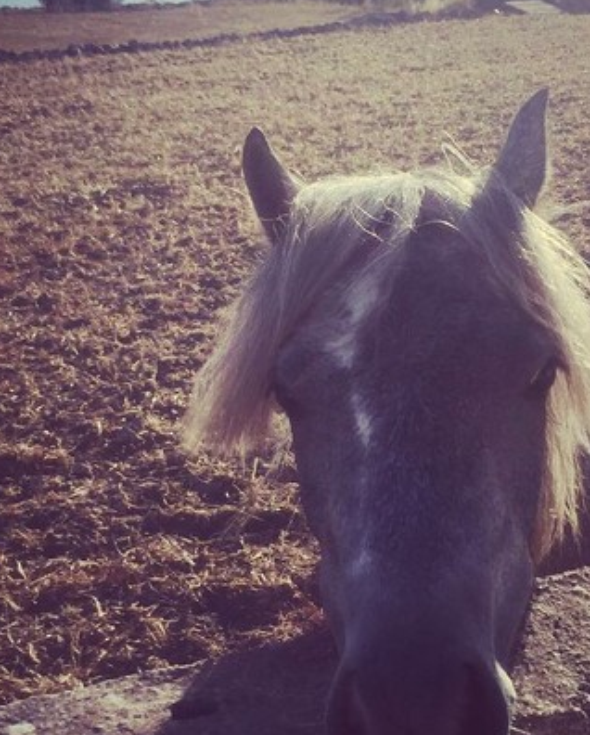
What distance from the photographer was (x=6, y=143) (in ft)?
35.1

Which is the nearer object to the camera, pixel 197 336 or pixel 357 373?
pixel 357 373

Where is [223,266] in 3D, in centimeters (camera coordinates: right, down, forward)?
(-54, -75, 647)

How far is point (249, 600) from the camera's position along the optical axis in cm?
308

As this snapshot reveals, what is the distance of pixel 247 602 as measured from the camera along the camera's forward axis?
307cm

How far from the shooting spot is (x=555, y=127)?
33.0 feet

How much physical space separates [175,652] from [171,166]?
7.40 m

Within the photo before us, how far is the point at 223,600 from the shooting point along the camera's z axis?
3081 mm

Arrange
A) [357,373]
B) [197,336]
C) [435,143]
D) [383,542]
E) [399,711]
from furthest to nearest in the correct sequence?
[435,143] → [197,336] → [357,373] → [383,542] → [399,711]

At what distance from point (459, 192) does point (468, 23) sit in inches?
898

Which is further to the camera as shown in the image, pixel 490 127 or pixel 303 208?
pixel 490 127

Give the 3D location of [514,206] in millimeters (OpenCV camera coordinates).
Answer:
(547, -393, 2132)

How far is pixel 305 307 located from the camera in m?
2.08

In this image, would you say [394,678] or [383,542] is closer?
[394,678]

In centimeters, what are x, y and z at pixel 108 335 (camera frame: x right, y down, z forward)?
(-118, -20, 535)

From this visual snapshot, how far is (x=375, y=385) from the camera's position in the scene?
169cm

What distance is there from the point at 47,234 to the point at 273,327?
18.6 feet

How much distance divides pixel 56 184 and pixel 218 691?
7800 mm

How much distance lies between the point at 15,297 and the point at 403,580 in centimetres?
516

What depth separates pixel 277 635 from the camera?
113 inches

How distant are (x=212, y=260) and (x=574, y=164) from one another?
408 centimetres

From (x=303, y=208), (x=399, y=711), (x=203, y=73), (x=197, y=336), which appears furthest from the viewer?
(x=203, y=73)

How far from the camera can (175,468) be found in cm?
391
